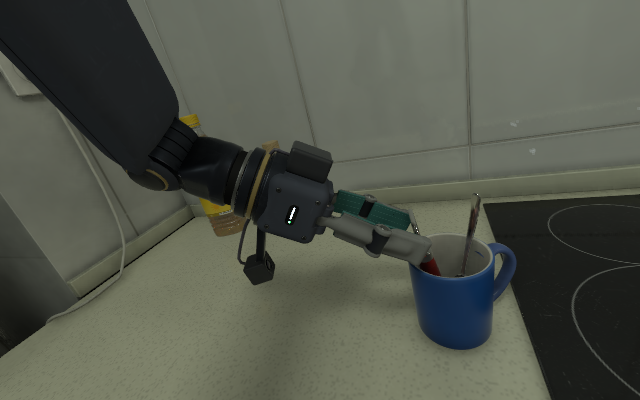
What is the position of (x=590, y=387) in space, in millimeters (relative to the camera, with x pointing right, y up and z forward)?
(221, -153, 233)

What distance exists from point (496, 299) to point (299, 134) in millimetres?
469

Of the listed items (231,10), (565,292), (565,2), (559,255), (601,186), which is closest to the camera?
(565,292)

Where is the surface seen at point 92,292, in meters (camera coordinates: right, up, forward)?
(-0.462, -0.188, 0.580)

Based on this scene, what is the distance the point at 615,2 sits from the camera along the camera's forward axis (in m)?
0.39

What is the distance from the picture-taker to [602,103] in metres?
0.45

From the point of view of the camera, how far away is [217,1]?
0.56 metres

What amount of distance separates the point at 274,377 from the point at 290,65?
1.744 feet

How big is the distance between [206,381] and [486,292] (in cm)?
31.8

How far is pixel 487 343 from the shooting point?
293mm

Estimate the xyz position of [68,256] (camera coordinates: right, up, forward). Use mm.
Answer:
(-500, -112, 568)

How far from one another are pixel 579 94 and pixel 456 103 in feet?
0.58

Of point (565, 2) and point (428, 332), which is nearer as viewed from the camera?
point (428, 332)

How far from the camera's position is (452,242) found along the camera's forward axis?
1.047 ft

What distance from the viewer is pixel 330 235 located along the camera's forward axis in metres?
0.56

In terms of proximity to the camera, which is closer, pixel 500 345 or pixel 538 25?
pixel 500 345

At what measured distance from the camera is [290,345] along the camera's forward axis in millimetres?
348

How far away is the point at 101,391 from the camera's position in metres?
0.35

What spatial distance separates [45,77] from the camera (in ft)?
0.49

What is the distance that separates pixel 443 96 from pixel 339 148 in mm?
220

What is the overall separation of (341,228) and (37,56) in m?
0.20

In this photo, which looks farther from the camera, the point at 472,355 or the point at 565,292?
the point at 565,292

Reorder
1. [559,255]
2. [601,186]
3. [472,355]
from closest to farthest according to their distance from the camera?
[472,355]
[559,255]
[601,186]
